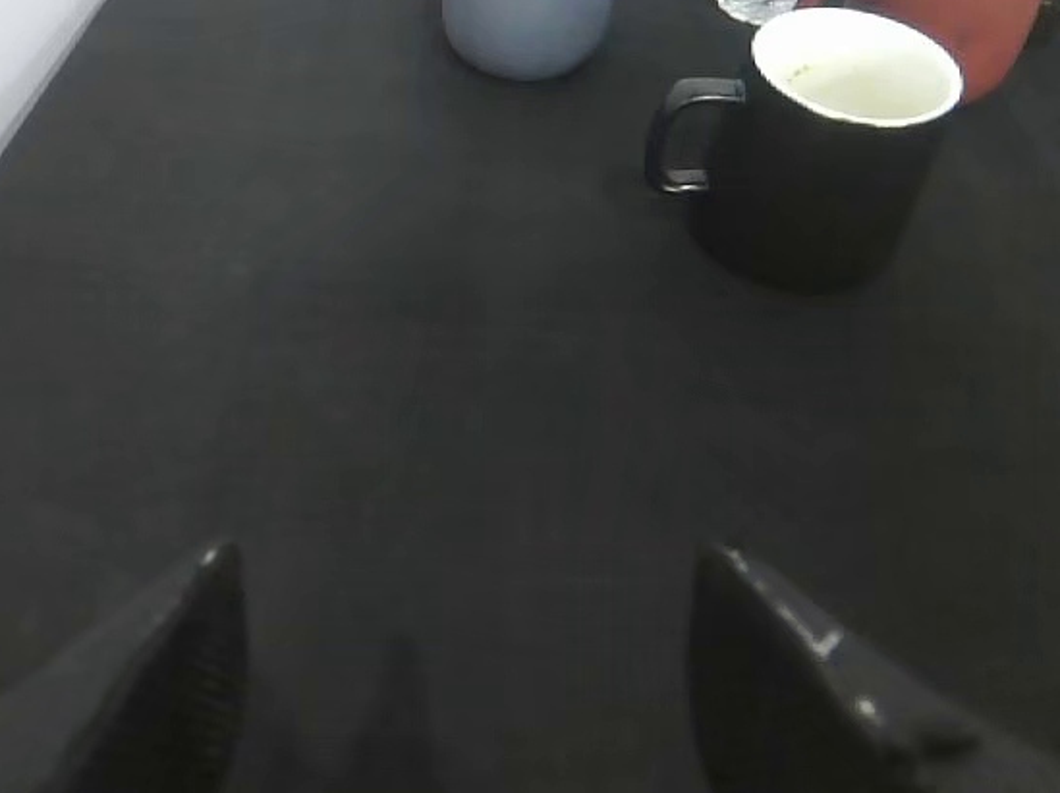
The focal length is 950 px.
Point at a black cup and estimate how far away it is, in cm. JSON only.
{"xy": [821, 151], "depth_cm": 36.5}
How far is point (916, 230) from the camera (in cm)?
43.2
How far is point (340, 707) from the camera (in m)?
0.276
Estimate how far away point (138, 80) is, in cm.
48.3
